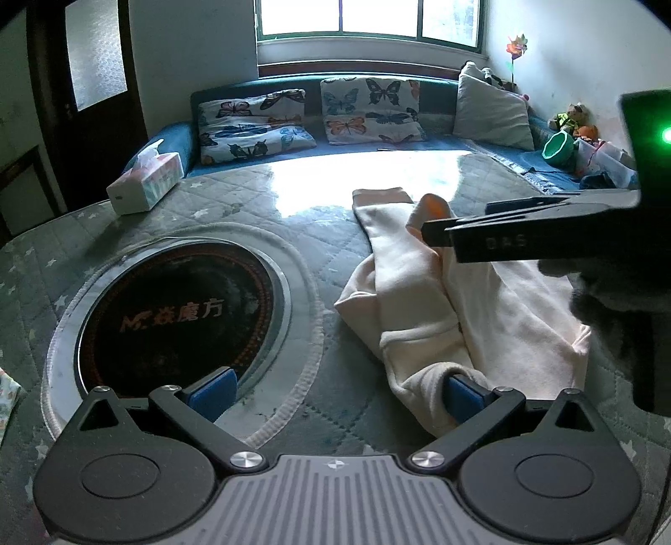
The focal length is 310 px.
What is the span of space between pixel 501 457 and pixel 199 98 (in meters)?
2.005

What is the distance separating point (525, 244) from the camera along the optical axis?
12.7 cm

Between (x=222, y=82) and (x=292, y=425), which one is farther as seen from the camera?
(x=222, y=82)

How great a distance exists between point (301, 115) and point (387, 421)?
1765mm

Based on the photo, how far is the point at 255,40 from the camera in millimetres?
1347

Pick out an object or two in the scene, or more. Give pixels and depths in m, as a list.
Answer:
- grey quilted table cover (294,201): 0.412 m
- round black cooktop (176,310): 0.275 m
- tissue box (147,180): 0.389 m
- cream garment (420,285): 0.233 m

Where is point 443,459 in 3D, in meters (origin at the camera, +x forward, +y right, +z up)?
(0.062, 0.024, -0.038)

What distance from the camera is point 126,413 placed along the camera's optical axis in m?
0.070

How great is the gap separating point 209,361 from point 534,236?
0.241m

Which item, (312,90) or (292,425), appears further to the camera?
(312,90)

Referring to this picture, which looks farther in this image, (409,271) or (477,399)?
(409,271)

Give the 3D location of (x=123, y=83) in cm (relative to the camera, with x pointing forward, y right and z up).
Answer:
(144.4, -154.4, 152.7)

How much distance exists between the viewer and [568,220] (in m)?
0.110

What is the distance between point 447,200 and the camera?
421 millimetres

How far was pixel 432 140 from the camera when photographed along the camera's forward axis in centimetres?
165.4

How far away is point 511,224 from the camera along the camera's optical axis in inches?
5.10

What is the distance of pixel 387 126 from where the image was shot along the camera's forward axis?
159.5 centimetres

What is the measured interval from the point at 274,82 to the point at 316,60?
67.0cm
